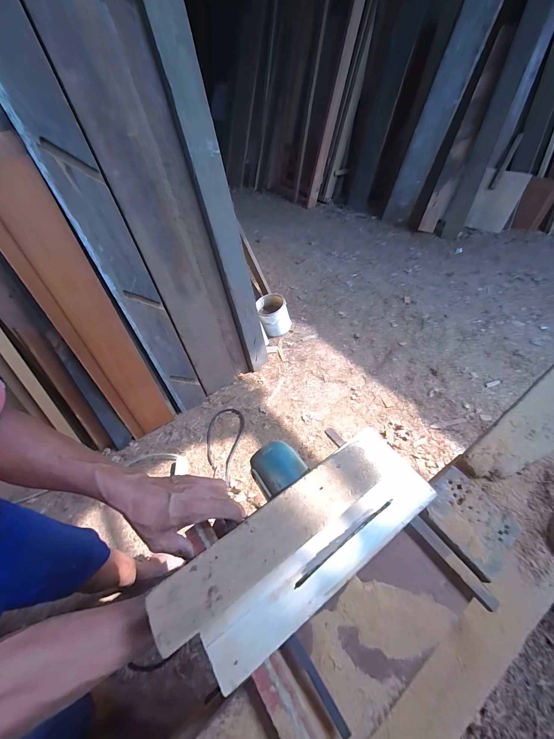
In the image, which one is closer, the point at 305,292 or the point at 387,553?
the point at 387,553

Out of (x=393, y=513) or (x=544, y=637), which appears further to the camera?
(x=544, y=637)

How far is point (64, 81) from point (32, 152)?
0.542ft

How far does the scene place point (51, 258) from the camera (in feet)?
2.452

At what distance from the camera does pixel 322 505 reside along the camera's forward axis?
367 mm

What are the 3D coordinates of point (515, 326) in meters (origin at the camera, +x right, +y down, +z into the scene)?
(1.427, -0.258, 1.683)

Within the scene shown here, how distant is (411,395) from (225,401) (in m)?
0.919

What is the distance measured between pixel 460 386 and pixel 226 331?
119.2 cm

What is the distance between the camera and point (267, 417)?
1.315m

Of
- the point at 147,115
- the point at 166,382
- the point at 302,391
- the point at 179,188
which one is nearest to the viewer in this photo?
the point at 147,115

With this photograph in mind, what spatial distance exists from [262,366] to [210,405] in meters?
0.345

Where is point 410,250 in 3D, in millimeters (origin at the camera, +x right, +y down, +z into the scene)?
(1101, -984, 2322)

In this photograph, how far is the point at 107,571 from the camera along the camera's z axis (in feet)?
2.454

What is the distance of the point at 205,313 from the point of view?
46.19 inches

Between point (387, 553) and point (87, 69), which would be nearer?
point (387, 553)

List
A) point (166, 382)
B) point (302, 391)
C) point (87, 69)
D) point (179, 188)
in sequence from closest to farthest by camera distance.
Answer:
point (87, 69) < point (179, 188) < point (166, 382) < point (302, 391)

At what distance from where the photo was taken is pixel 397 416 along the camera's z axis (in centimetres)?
131.9

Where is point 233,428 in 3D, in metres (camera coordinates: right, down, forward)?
(-0.199, 0.272, 1.285)

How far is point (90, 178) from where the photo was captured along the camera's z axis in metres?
0.716

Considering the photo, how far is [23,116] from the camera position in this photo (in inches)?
23.88

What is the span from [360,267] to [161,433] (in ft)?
6.160

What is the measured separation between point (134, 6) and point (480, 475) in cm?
113.0

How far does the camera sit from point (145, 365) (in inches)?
42.72
